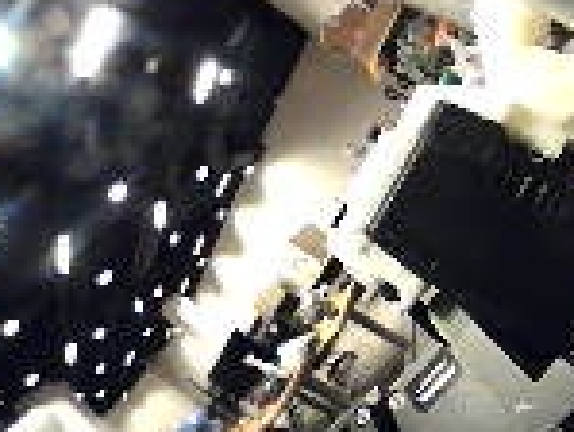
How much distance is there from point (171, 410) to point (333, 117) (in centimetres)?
853.4

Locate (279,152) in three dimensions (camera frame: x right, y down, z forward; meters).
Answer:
(-0.186, -1.421, 6.470)

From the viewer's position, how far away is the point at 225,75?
4.453m

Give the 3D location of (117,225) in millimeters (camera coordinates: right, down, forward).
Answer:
(-2684, 233, 4326)

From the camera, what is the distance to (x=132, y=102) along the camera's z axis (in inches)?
131.78

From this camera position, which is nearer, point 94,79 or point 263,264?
point 94,79

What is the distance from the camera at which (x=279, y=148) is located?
646.4cm

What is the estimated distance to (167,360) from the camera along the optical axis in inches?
304.70

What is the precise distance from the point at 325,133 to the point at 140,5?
425.8cm

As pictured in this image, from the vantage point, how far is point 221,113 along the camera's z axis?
4966 millimetres

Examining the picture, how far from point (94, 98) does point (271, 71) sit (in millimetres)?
3664

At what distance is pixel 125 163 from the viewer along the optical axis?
3.827 metres

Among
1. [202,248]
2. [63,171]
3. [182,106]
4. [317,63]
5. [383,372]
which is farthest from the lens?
[202,248]

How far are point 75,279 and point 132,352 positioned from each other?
3.656 meters

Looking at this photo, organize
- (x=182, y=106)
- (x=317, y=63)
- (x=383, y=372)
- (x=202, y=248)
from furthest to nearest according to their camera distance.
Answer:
(x=202, y=248)
(x=317, y=63)
(x=182, y=106)
(x=383, y=372)

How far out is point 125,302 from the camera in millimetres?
5518

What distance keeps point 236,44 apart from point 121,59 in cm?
206.3

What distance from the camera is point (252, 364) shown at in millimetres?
1839

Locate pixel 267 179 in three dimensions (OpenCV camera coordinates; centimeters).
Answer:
(-44.9, -82.4, 665.5)

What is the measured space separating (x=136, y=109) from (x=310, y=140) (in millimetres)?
3658

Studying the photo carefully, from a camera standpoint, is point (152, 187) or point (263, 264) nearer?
point (152, 187)

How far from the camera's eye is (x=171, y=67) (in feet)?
11.495

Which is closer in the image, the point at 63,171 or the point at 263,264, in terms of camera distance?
the point at 63,171
